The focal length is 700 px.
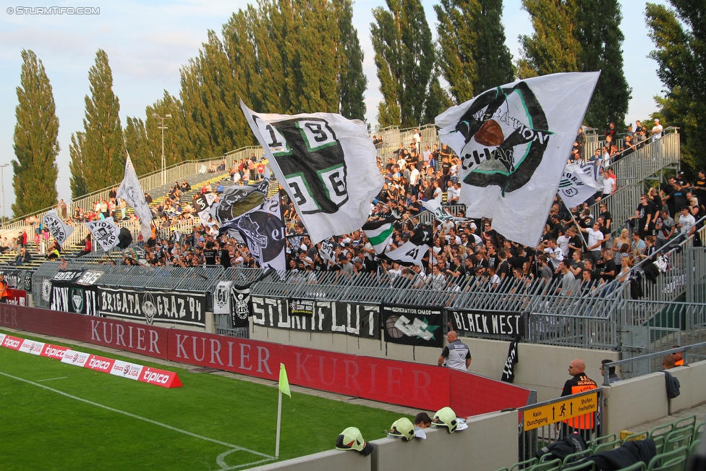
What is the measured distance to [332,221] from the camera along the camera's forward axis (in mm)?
15219

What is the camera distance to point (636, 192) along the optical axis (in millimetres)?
21500

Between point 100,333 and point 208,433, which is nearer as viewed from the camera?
point 208,433

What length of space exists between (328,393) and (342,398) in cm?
57

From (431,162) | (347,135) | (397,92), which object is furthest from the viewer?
(397,92)

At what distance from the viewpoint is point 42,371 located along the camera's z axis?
19.8m

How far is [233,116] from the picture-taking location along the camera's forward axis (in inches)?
2483

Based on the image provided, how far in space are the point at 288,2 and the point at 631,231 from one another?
45391 millimetres

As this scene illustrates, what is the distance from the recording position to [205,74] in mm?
66875

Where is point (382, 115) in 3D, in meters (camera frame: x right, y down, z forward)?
(2.02, -8.30, 48.56)

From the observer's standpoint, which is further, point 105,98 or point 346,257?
point 105,98

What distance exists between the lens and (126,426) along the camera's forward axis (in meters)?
13.9

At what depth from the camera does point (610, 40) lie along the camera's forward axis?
1362 inches

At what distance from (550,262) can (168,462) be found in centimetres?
978

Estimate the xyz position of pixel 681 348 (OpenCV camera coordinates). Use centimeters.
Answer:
(539, 185, 1152)

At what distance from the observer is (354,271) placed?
776 inches

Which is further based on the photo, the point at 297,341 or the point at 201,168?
the point at 201,168

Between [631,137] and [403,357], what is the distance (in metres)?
12.9

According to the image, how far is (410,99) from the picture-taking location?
48406 mm

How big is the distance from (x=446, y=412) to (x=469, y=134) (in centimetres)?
639

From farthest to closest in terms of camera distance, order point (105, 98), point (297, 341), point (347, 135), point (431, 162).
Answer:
point (105, 98), point (431, 162), point (297, 341), point (347, 135)

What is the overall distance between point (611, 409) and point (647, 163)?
15.6 meters

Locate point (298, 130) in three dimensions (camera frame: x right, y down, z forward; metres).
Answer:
(-1.23, -2.36, 15.81)
